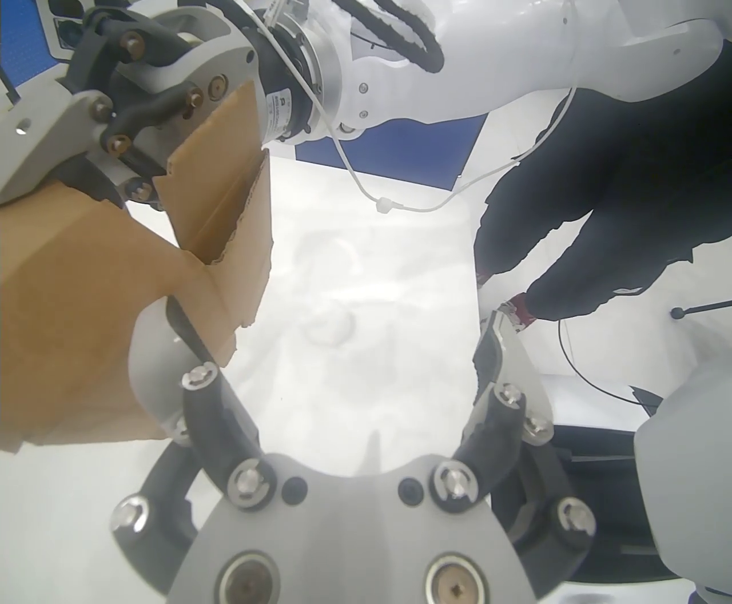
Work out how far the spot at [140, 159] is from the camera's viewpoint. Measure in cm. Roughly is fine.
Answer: 11 cm, roughly.
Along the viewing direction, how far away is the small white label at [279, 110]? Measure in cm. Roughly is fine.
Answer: Around 15 cm.
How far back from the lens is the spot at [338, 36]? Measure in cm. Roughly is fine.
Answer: It's roughly 16 cm from the lens.
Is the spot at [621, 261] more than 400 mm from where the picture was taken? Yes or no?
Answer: Yes.
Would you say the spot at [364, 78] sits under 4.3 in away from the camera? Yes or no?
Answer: No.
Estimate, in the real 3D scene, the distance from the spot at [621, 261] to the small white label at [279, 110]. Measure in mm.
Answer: That's roughly 808 mm.
